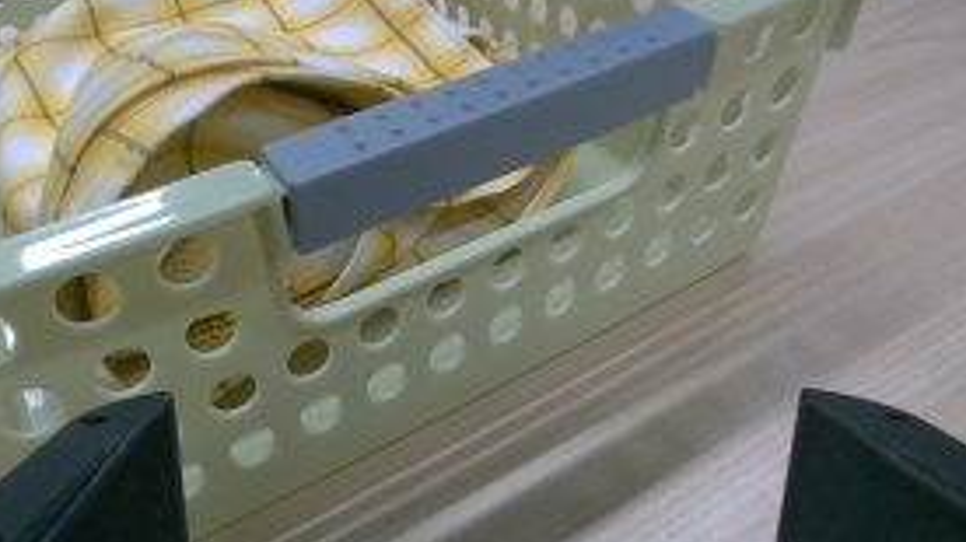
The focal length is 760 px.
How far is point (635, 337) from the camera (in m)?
0.192
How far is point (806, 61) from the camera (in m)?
0.165
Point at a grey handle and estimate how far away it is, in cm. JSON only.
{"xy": [404, 155], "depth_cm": 10.6}
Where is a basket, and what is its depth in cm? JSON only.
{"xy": [376, 347], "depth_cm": 14.7}
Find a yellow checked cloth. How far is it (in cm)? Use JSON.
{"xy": [208, 50], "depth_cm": 17.6}
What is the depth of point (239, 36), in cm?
20.3
